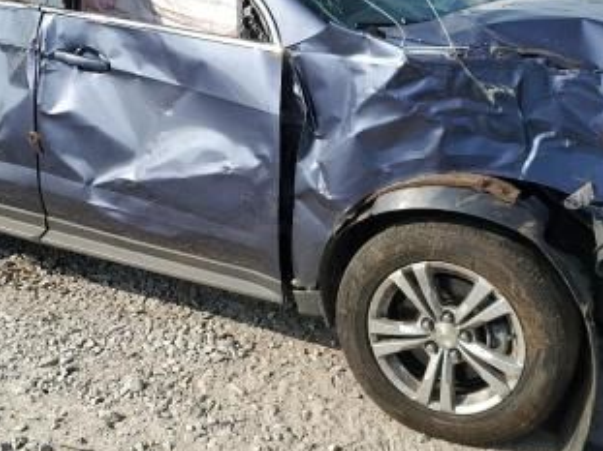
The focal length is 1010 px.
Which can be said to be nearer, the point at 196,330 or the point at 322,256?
the point at 322,256

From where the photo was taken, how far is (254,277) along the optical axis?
12.1 ft

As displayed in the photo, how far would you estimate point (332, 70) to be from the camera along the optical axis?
3380mm

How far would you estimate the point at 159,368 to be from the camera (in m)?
3.91

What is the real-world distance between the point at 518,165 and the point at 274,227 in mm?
889

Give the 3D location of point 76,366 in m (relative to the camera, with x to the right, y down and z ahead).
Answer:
(-0.86, 0.54, 3.93)

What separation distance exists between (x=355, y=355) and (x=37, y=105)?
5.24 feet

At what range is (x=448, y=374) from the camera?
337cm

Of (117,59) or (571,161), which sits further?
(117,59)

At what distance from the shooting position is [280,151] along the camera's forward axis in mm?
3483

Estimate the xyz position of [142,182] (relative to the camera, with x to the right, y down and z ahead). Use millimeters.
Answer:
(-593, -160, 3780)

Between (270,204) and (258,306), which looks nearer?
(270,204)

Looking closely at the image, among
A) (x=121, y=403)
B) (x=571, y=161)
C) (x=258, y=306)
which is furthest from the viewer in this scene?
(x=258, y=306)

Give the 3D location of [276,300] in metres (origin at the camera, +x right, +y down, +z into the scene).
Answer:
(-0.09, 0.27, 3.68)

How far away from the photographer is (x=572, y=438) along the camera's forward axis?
3262 mm

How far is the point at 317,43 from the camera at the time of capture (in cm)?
342

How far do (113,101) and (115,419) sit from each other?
1.16 meters

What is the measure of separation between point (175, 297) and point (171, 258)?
26.0 inches

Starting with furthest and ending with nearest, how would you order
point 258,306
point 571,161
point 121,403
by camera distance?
point 258,306, point 121,403, point 571,161

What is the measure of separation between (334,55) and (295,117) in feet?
0.83

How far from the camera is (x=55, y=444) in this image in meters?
3.45

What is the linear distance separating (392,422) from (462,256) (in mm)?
713

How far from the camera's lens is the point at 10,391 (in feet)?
12.4
